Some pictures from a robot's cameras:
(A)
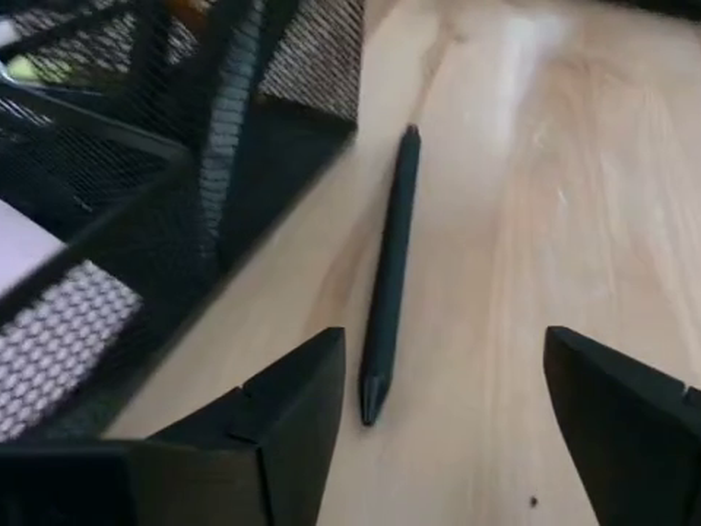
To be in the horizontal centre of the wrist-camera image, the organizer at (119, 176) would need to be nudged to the right.
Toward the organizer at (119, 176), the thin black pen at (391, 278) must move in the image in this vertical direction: up.
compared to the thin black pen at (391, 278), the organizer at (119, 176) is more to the left in this shot.
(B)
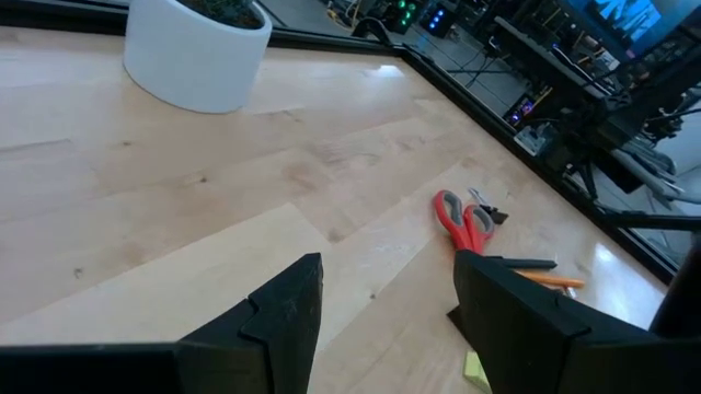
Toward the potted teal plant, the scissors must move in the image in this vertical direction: up.
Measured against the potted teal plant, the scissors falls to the right in the image.
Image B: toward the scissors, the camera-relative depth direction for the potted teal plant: farther
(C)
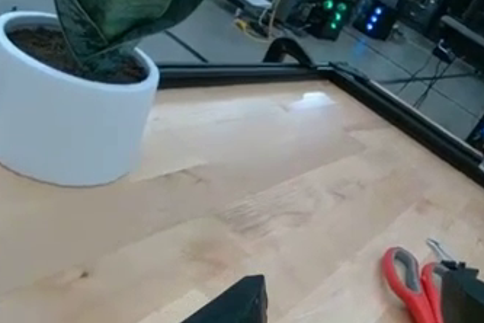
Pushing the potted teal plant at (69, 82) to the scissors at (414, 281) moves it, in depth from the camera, farther
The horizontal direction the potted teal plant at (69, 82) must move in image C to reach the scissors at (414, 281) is right.
